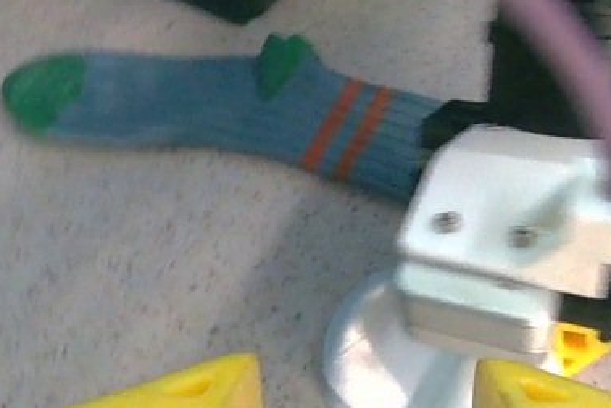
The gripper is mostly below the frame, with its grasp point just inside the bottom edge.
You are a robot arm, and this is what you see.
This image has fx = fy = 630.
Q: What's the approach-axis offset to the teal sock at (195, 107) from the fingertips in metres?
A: To be level with the teal sock at (195, 107), the gripper must still advance 0.282 m.
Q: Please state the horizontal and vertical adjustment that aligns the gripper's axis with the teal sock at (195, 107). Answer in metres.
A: To line the gripper up with the teal sock at (195, 107) in its own frame, it should move 0.104 m to the left and 0.069 m down.
